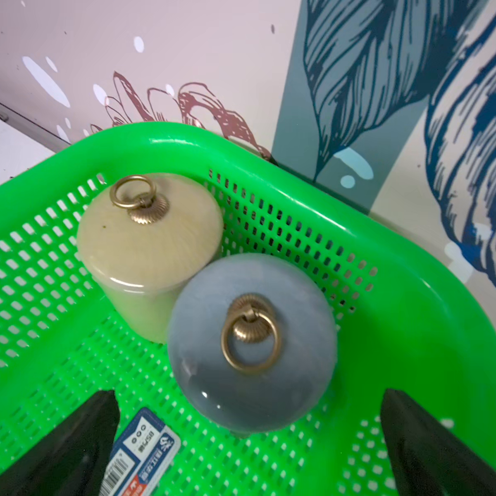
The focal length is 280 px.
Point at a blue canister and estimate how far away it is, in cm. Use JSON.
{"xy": [252, 327], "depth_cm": 12.3}
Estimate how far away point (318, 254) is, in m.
0.185
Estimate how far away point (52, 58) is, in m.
0.284
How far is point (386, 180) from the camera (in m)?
0.189
